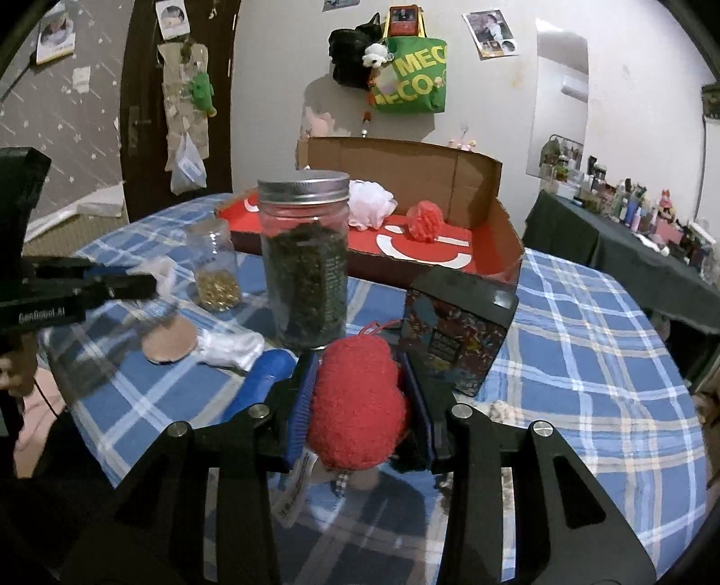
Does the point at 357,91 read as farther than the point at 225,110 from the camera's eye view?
No

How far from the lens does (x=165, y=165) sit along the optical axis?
1109 millimetres

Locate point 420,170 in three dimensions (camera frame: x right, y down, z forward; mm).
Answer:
(109, -204, 447)

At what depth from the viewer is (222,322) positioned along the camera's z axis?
21.9 cm

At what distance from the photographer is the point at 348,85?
107.0 cm

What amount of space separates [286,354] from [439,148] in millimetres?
412

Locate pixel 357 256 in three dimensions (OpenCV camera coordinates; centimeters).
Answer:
(0.0, -2.9, 26.4)

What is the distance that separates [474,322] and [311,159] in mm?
465

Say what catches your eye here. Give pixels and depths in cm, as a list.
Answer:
- fuzzy red plush (358, 405): 8.5 cm

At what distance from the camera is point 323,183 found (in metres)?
0.14

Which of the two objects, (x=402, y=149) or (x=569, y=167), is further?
(x=569, y=167)

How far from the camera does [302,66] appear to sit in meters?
1.16

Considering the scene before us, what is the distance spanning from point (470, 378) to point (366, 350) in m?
0.10

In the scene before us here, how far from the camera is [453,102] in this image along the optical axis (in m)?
1.05

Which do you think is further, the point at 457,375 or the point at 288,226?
the point at 457,375

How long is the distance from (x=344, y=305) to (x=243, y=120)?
177.9 cm

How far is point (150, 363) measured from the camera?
171mm

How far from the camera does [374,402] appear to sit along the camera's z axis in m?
0.09
